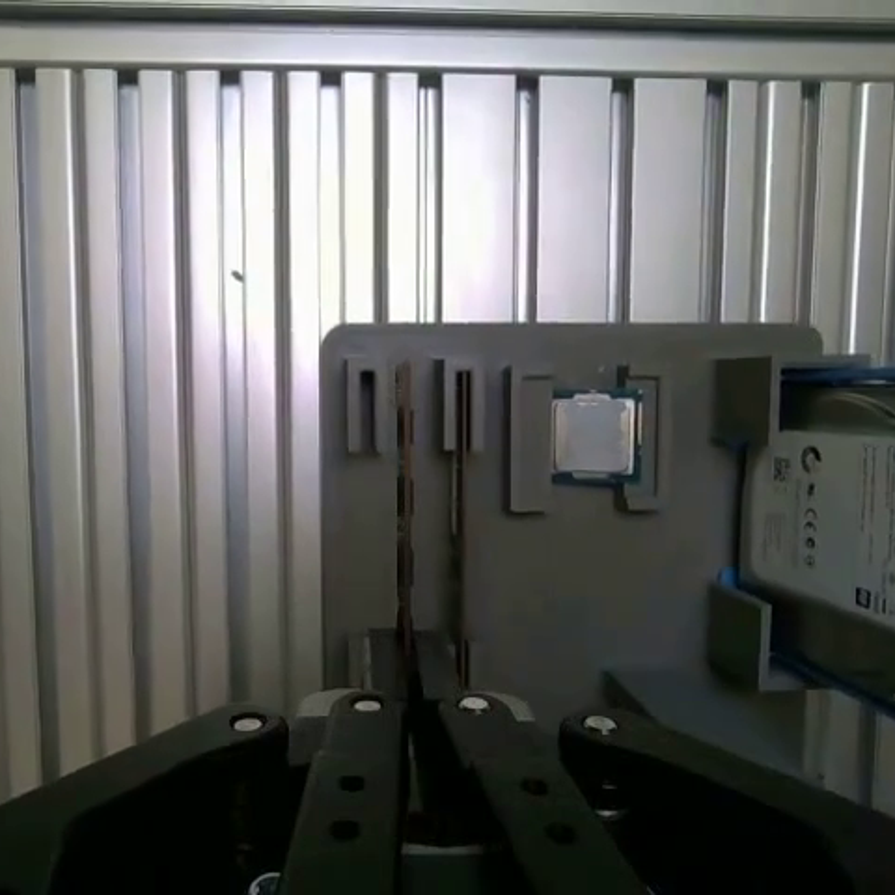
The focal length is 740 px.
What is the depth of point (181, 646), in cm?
30.6
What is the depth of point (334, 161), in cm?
29.2
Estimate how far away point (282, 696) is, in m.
0.309
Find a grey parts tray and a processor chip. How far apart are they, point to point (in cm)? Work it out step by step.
Grey parts tray: at (586, 578), depth ~ 30.2 cm
Processor chip: at (595, 424), depth ~ 28.8 cm
Gap across the image ~ 6.3 cm
Depth gap = 30.2 - 28.8 = 1.4 cm
Distance = sqrt(gap across the image**2 + depth gap**2) = sqrt(6.3**2 + 1.4**2) = 6.5 cm
